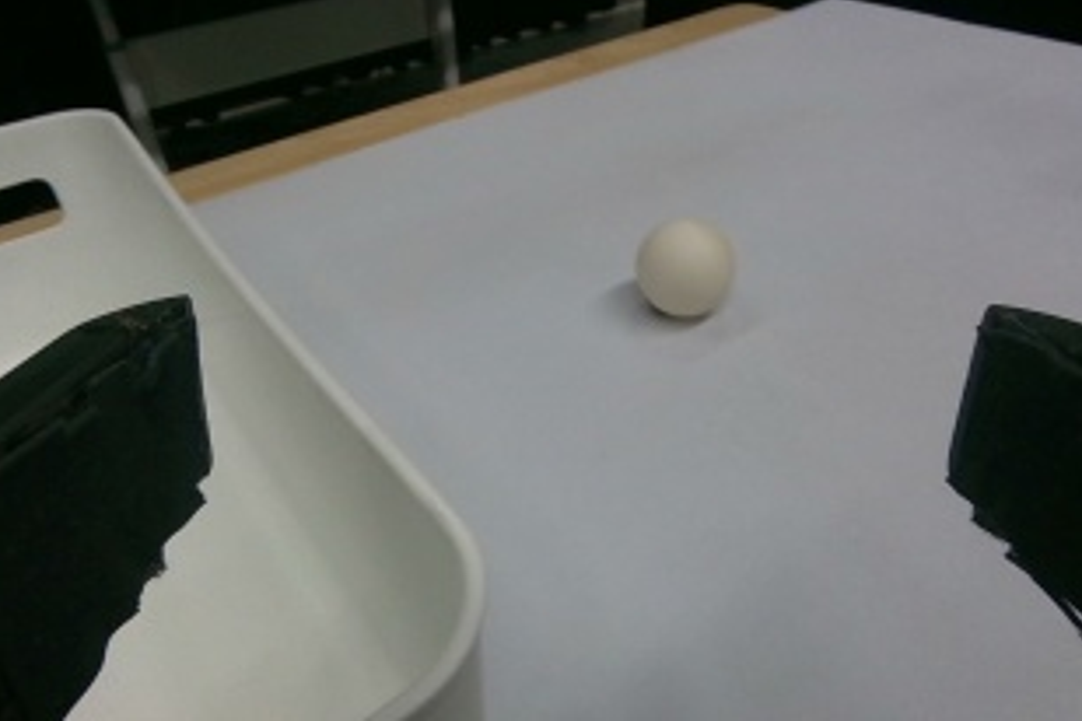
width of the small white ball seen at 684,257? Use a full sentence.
A grasp on the small white ball seen at 684,257 requires a jaw opening of about 1.5 in.
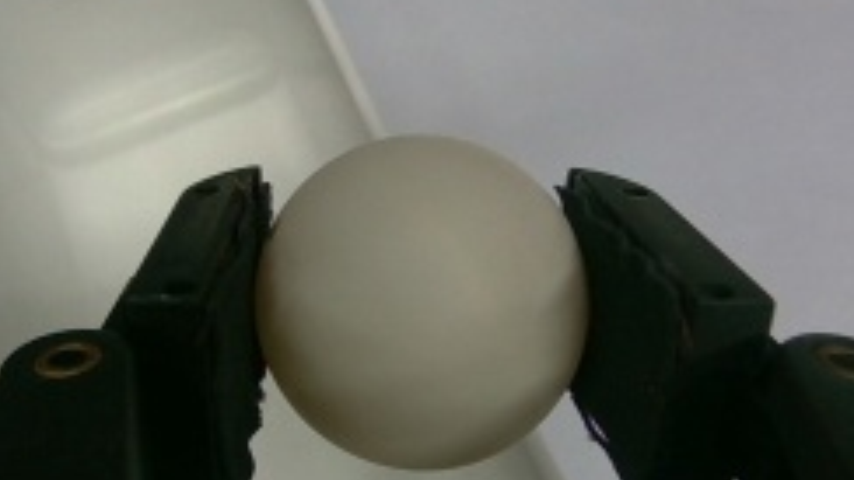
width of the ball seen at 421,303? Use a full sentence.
A grasp on the ball seen at 421,303 requires a jaw opening of about 1.5 in.
